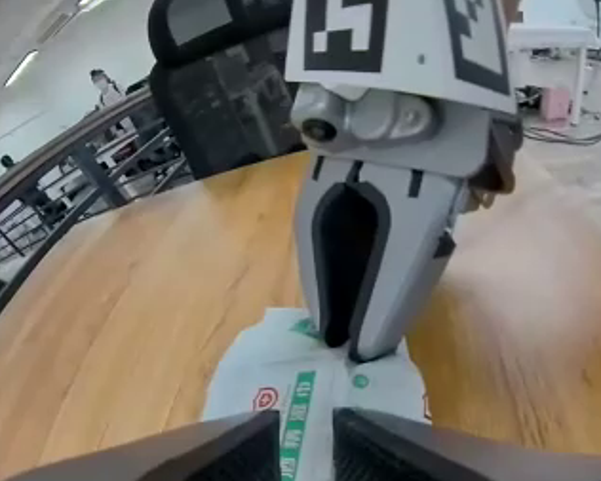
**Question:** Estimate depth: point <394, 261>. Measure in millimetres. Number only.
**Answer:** 122

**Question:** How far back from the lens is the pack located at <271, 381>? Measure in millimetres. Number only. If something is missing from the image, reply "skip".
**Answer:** 146

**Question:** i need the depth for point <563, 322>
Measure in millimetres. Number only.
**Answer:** 146

